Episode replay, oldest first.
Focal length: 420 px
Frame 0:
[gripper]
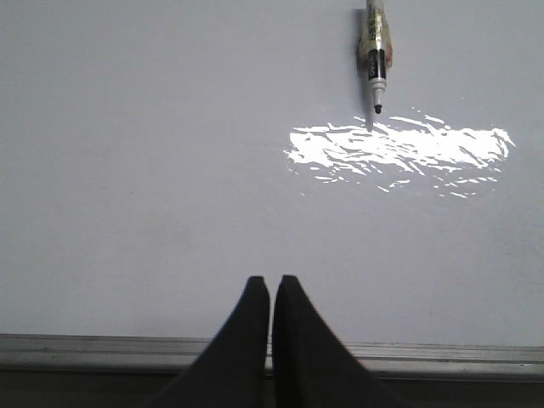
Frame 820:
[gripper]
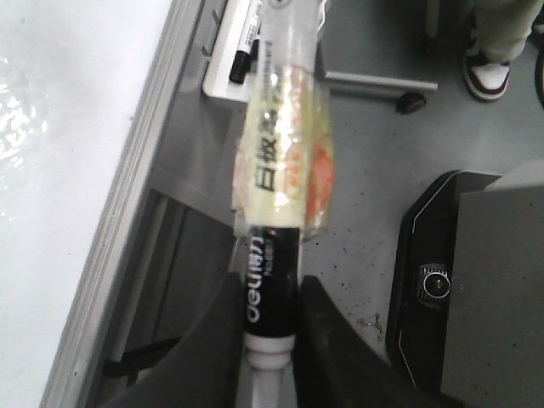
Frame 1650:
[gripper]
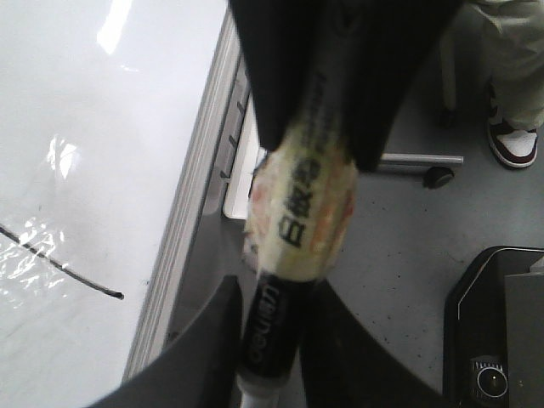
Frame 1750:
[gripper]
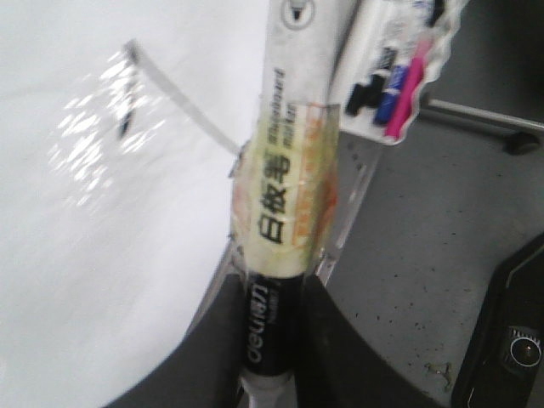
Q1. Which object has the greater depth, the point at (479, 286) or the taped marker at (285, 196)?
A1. Checking the point at (479, 286) against the taped marker at (285, 196), the farther from the camera turns out to be the point at (479, 286).

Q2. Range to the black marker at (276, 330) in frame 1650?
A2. Relative to the camera, the black marker at (276, 330) in frame 1650 sits at a depth of 4.0 in.

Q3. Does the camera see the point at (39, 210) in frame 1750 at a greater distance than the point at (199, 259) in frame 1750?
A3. No

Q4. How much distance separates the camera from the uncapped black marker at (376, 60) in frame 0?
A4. Looking through the camera, the uncapped black marker at (376, 60) in frame 0 is about 13.6 in away.

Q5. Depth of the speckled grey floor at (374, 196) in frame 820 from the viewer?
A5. Looking through the camera, the speckled grey floor at (374, 196) in frame 820 is about 41.0 in away.

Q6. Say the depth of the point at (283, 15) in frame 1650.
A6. Seen from the camera, the point at (283, 15) in frame 1650 lies at a depth of 2.8 in.

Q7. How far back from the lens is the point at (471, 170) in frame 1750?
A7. The estimated depth of the point at (471, 170) in frame 1750 from the camera is 40.3 in.

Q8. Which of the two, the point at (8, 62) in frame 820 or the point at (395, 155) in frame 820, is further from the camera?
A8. Of the two, the point at (8, 62) in frame 820 and the point at (395, 155) in frame 820, the farther is the point at (395, 155) in frame 820.

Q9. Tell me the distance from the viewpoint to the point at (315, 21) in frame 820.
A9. The distance from the camera to the point at (315, 21) in frame 820 is 4.4 in.

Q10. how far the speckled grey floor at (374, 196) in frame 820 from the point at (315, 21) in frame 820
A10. The point at (315, 21) in frame 820 lies at a distance from the speckled grey floor at (374, 196) in frame 820 of about 37.9 in.

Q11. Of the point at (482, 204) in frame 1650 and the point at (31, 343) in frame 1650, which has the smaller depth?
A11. When the point at (482, 204) in frame 1650 and the point at (31, 343) in frame 1650 are compared by distance to the camera, the closer is the point at (31, 343) in frame 1650.

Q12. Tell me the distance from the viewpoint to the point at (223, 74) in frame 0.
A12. Looking through the camera, the point at (223, 74) in frame 0 is about 14.2 in away.

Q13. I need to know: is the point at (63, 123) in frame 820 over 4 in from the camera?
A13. Yes

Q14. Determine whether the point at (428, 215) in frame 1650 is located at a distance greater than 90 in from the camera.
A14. No

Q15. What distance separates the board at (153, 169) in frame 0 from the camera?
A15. The camera's distance to the board at (153, 169) in frame 0 comes out to 12.8 in.

